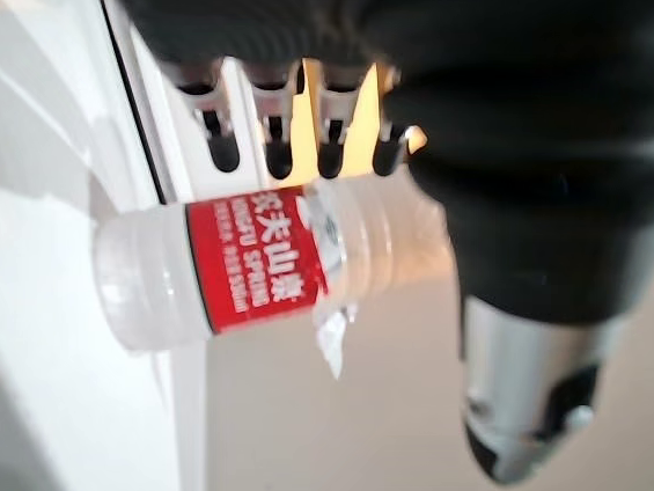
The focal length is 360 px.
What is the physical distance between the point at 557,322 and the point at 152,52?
0.336 feet

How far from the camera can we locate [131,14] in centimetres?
7.5

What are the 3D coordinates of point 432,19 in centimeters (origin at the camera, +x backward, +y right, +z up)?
(-5.2, 1.4, 3.0)

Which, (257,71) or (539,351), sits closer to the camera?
(539,351)

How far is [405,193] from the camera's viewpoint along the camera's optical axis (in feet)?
0.54

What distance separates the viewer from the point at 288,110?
0.488 ft

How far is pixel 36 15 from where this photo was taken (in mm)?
156

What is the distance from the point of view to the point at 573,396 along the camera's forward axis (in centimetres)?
6.8

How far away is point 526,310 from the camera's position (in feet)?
0.21

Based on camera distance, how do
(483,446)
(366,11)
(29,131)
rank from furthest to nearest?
(29,131) > (483,446) > (366,11)

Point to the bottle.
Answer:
[254,275]

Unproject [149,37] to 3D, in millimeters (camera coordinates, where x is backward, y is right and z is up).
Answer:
(-81, -38, 44)

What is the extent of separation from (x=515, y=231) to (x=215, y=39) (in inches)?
2.71

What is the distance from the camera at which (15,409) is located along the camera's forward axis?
7.3 cm

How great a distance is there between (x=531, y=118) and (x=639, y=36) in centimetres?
1.3

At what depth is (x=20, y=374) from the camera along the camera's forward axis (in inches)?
3.05
